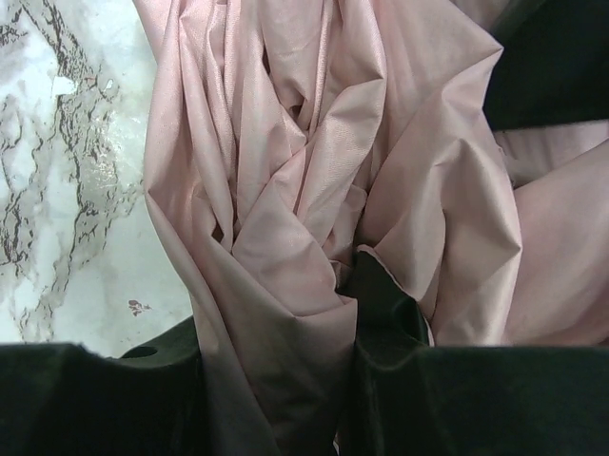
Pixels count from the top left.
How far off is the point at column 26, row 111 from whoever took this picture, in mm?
119 mm

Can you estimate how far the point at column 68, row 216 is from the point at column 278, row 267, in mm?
97 mm

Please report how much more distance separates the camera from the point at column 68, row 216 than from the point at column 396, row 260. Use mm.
38 mm

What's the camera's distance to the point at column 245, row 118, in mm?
95 mm

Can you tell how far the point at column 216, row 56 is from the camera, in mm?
102 mm

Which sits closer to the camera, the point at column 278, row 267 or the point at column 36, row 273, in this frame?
the point at column 278, row 267

